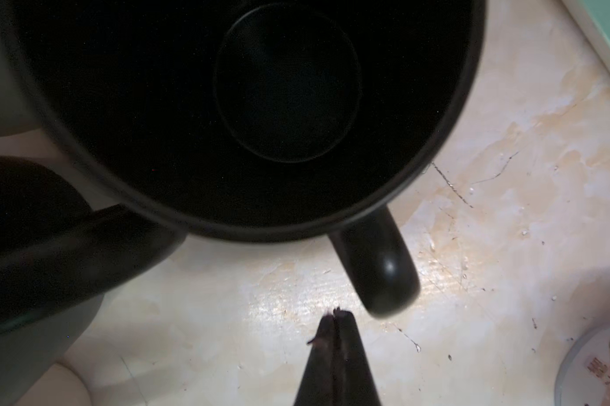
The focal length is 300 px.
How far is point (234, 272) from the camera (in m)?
0.147
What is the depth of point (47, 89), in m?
0.049
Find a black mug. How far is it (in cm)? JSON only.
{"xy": [245, 61], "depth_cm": 13.9}
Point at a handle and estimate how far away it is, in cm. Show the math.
Position in the image: (369, 244)
Edge pixels: (350, 279), (407, 250)
Size in pixels = sqrt((407 - 350)^2 + (279 - 250)^2) = 64 px
Actual size: about 1.5 cm
Depth = focal length * actual size / size in pixels = 300 * 1.5 / 64 = 7.0 cm
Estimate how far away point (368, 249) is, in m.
0.068
